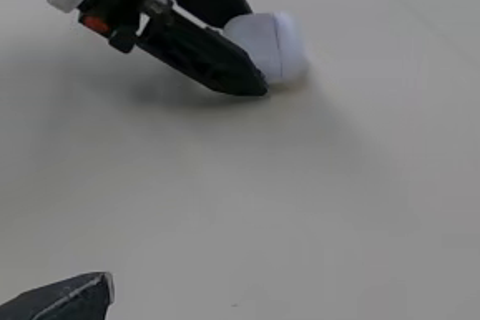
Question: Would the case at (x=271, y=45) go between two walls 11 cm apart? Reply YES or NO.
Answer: YES

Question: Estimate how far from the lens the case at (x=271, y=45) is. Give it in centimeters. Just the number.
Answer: 36.3

